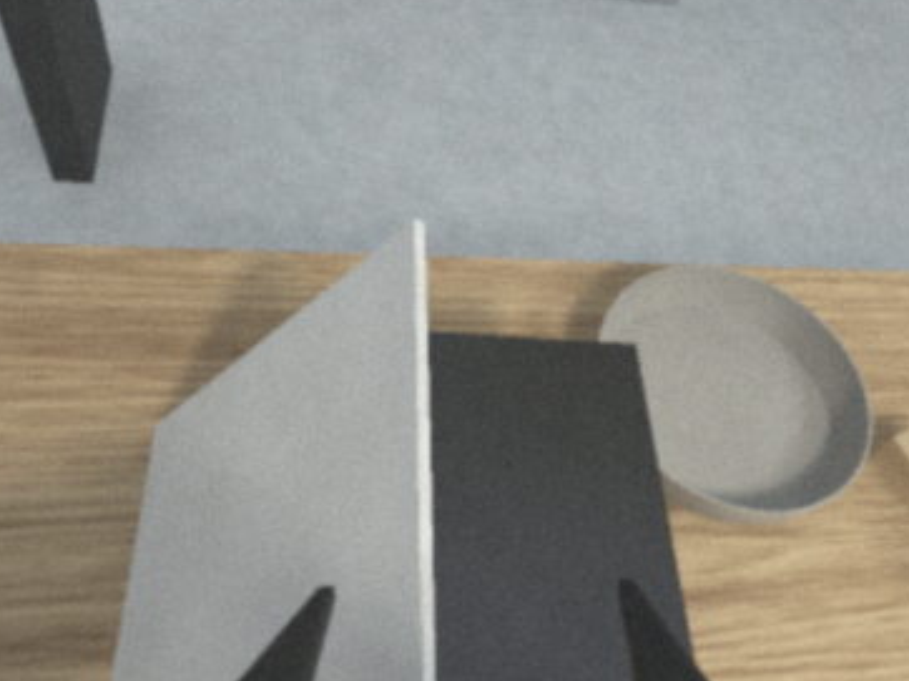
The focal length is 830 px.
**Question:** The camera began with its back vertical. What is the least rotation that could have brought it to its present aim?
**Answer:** roughly 54 deg

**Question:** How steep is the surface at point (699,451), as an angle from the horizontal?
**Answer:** roughly 0 deg

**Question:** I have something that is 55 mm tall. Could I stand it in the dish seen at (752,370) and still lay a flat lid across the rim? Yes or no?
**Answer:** no

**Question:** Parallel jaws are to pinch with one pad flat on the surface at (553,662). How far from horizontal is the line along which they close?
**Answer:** roughly 90 deg

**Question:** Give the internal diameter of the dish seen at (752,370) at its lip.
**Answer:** roughly 142 mm

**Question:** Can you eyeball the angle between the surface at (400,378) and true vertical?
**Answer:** roughly 34 deg

